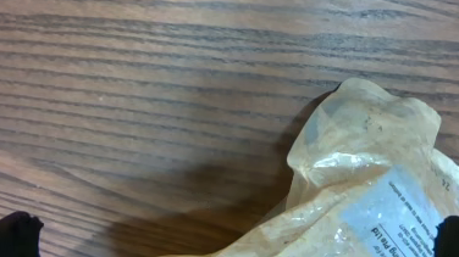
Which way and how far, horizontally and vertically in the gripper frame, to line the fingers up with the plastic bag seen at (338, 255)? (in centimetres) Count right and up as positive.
(3.4, -4.4)

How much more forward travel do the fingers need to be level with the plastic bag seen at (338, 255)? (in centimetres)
3.5

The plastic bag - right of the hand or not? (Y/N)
Y

